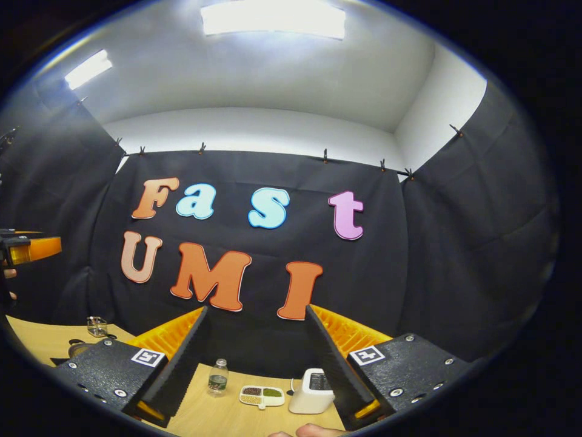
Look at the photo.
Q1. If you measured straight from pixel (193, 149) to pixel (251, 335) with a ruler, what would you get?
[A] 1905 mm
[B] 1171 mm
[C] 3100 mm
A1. [B]

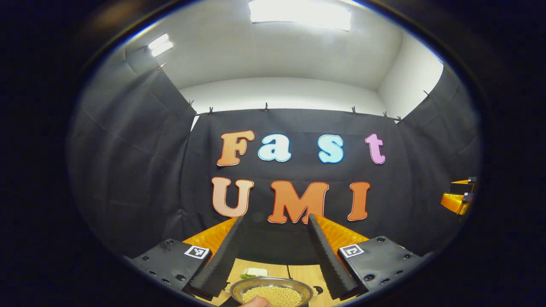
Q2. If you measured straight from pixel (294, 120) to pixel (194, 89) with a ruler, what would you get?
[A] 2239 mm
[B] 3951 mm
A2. [A]

